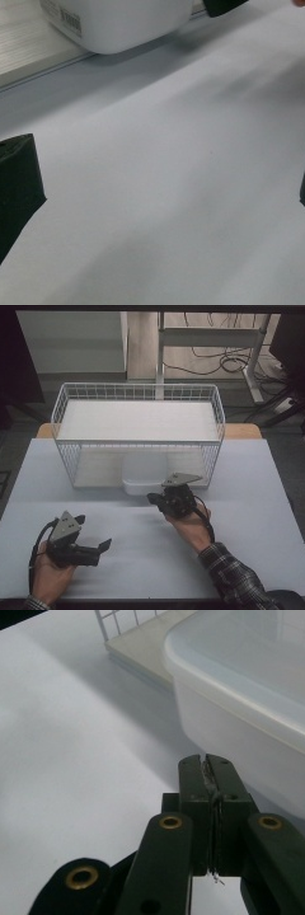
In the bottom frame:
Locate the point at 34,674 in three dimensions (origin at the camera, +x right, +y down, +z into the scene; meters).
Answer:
(-0.121, -0.092, 0.300)

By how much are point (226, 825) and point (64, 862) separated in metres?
0.123

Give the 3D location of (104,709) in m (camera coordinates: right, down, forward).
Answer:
(-0.040, -0.046, 0.244)

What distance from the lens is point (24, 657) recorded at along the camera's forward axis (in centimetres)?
32.5

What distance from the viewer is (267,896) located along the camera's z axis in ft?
0.196

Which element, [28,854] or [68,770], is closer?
[28,854]

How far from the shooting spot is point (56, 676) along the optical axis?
0.950 feet

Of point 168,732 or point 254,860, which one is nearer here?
point 254,860

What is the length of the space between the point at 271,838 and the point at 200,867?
0.024 metres

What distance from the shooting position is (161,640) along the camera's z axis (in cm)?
26.8

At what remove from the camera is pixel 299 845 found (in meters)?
0.059

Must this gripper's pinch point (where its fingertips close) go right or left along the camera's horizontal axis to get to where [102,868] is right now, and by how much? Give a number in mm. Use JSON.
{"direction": "left", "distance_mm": 31}

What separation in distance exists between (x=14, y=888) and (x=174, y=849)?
0.462 feet

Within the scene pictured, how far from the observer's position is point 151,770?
19.4cm

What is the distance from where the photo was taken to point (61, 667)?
29.9 centimetres

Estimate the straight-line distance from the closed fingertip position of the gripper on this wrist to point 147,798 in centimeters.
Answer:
7.6

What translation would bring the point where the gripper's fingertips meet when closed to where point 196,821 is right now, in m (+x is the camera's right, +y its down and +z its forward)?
(-0.008, 0.010, -0.034)

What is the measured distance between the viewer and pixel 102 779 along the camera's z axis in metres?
0.198

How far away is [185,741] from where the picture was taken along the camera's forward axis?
20.4cm

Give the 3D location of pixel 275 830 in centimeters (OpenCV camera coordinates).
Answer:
(3.0, 1.7, 6.5)

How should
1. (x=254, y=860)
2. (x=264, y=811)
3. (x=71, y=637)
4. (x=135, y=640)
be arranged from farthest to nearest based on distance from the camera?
(x=71, y=637), (x=135, y=640), (x=264, y=811), (x=254, y=860)

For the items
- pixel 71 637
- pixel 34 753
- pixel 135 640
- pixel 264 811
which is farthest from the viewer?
pixel 71 637

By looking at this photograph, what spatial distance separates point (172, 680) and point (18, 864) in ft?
0.550

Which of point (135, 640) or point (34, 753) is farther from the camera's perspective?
point (135, 640)

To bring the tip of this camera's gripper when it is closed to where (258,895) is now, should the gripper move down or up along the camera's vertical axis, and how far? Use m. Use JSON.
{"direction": "down", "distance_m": 0.025}

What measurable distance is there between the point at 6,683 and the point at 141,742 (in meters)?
0.178
